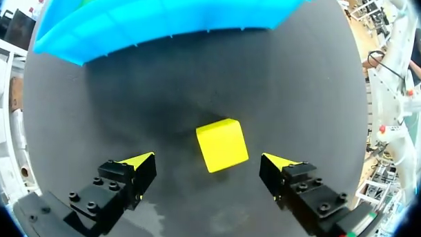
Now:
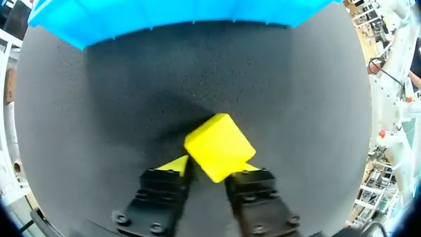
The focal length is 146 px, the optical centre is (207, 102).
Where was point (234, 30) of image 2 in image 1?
[211, 38]
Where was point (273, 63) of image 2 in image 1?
[249, 66]
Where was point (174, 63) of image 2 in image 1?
[158, 74]
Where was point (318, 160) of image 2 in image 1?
[303, 156]
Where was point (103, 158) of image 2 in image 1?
[104, 156]
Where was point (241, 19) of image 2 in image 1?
[215, 28]
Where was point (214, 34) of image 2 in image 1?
[191, 45]
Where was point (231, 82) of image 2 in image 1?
[207, 87]
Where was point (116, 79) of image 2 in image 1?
[111, 90]
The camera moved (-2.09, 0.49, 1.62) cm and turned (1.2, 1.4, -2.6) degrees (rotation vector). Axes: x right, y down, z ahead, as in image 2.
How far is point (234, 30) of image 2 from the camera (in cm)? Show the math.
Match in image 1: (211, 38)
Lens distortion: too large to triangulate
Depth ~ 11.5 cm
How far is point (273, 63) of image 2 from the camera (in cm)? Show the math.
Match in image 1: (249, 66)
Lens distortion: too large to triangulate
Depth ~ 11.9 cm
